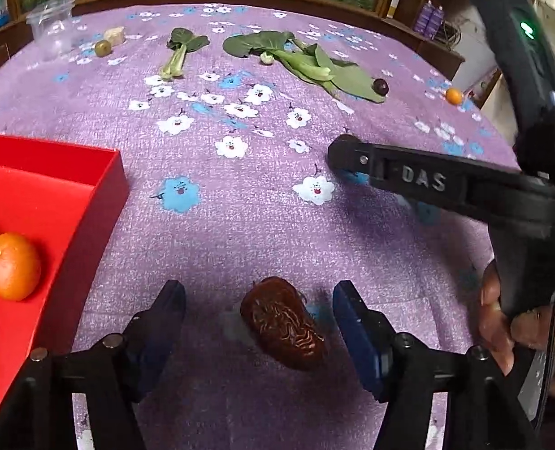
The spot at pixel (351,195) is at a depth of 0.18 m.
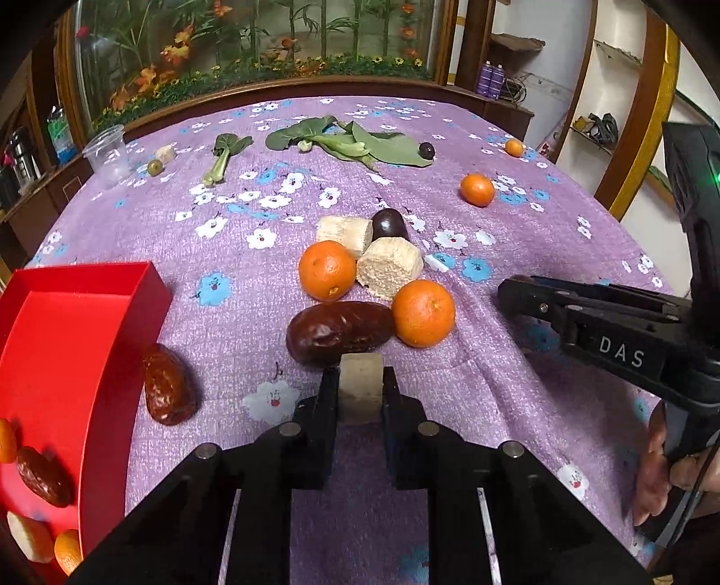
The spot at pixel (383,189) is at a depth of 0.23 m.
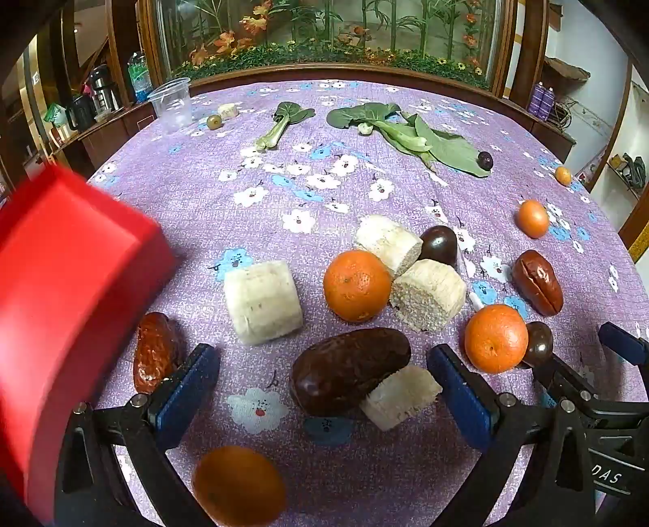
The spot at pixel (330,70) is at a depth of 0.86 m.
